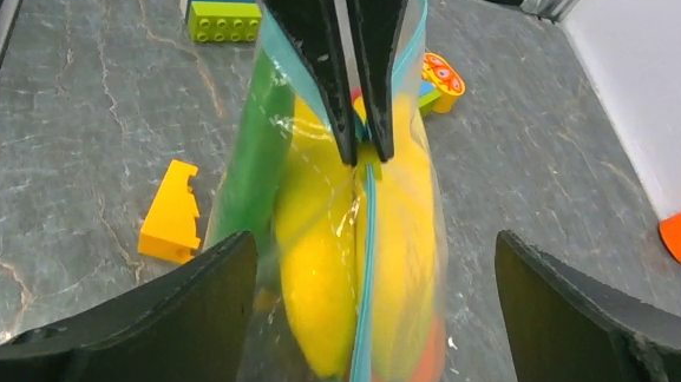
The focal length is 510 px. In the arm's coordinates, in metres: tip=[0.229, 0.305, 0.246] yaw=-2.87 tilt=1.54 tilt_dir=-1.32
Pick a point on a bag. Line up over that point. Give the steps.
Bag: pixel (344, 313)
Where the gripper would land: (343, 274)
Gap right in the image ≈ 0.004 m
Gap up in the image ≈ -0.009 m
Image right, in the arm's axes = (cos(yaw), sin(yaw)) = (cos(-2.87), sin(-2.87)) = (-0.963, -0.268)
Image up, in the arm's axes = (-sin(yaw), cos(yaw)) = (0.268, -0.963)
Move = gap right × image right + gap up × image up = 0.004 × (-0.963, -0.268) + (-0.009) × (0.268, -0.963) = (-0.006, 0.008) m
Target = tip + move = (0.229, 0.305) + (-0.006, 0.008) = (0.223, 0.313) m
Distance to move = √((-0.006)² + 0.008²) = 0.010 m
Lined up already (within 0.02 m)? 0.010 < 0.02, so yes
